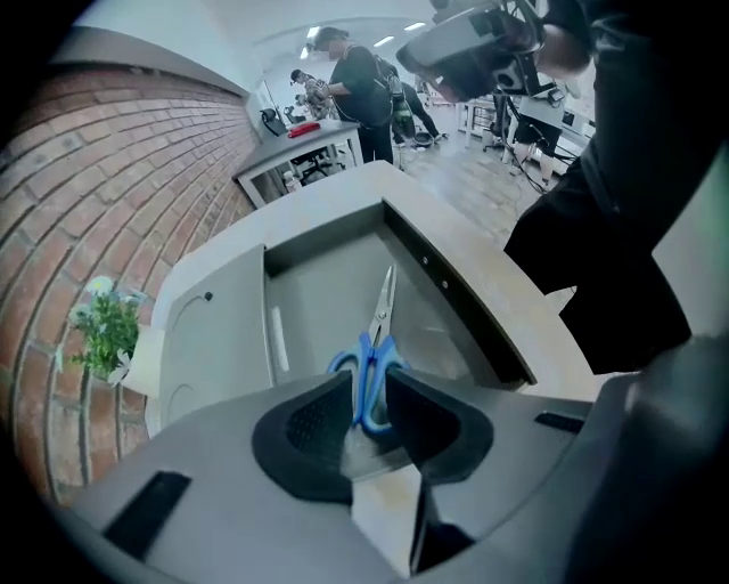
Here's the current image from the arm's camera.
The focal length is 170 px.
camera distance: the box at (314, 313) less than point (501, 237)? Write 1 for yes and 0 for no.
1
